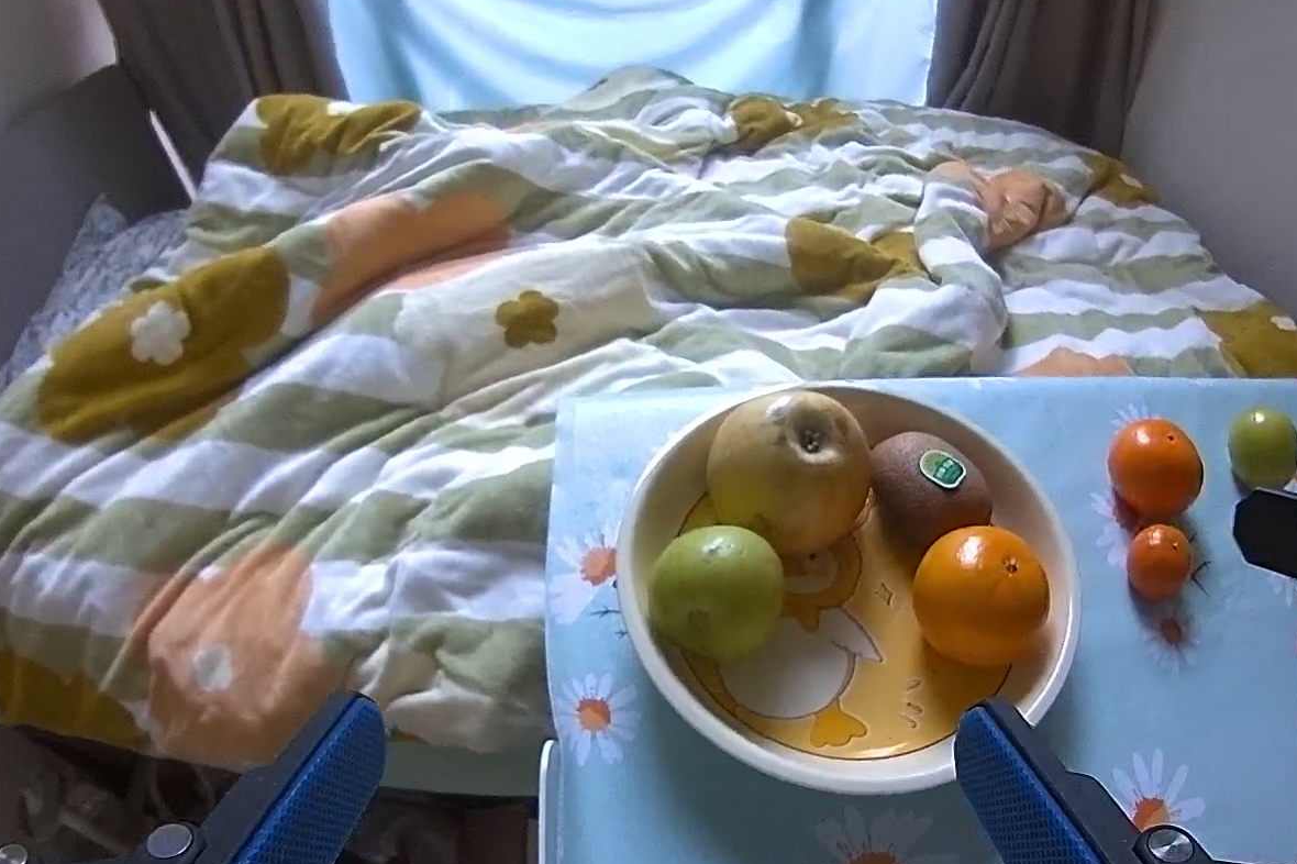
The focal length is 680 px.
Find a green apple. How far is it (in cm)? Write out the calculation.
Pixel: (718, 578)
Endpoints: (653, 568), (779, 610)
Span in the image = sqrt((779 - 653)^2 + (610 - 568)^2) = 133 px
Real span: about 5.0 cm
Distance from the camera = focal length * real span / span in the image = 680 * 5.0 / 133 = 25.6 cm
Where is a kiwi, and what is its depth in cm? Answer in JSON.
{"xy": [931, 489], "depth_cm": 28.0}
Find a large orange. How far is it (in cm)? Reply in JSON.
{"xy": [980, 593], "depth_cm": 23.5}
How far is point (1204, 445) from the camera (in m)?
0.344
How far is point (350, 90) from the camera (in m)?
1.145
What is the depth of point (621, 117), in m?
1.008
